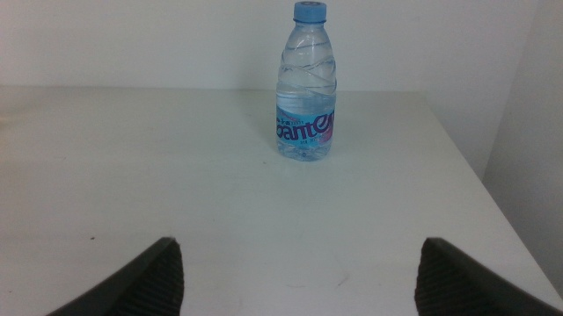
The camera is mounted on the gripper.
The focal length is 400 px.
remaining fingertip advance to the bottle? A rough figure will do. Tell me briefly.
It's 31cm.
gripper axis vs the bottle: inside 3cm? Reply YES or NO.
YES
